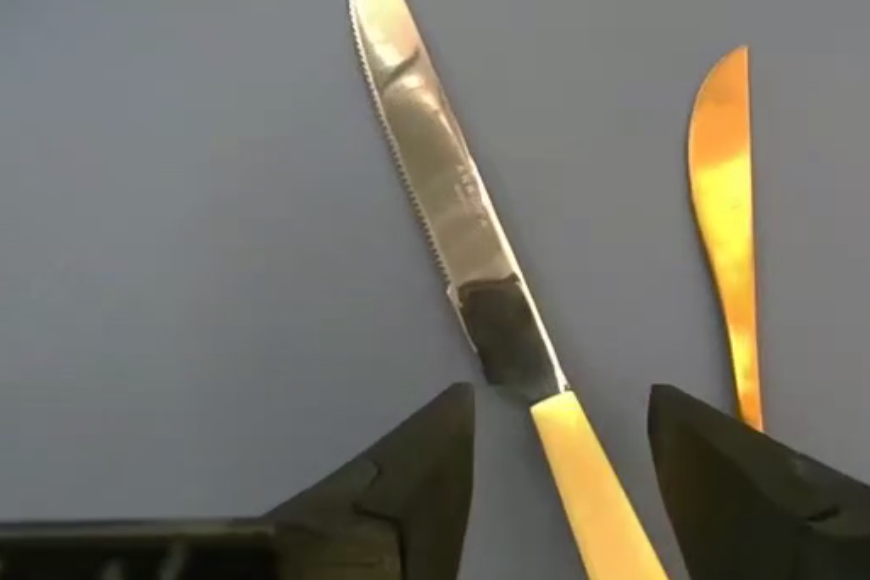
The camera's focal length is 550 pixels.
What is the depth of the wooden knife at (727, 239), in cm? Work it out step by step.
Actual size ≈ 1.2 cm
Endpoints: (702, 241), (753, 238)
Size in the image = √((753 − 702)² + (241 − 238)²) = 51 px
Depth = focal length × actual size / size in the image = 550 × 1.2 / 51 = 12.9 cm
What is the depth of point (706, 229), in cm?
12.4
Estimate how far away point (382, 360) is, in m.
0.116
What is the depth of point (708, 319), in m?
0.125
